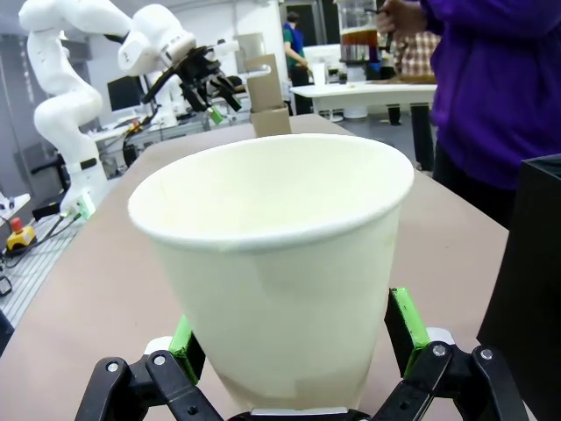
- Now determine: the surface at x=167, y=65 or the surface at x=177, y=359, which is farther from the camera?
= surface at x=167, y=65
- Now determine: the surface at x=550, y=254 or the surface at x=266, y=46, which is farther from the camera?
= surface at x=266, y=46
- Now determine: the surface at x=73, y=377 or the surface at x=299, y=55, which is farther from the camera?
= surface at x=299, y=55
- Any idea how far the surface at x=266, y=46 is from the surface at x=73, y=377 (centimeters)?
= 653.3
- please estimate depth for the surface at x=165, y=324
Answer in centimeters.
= 27.4
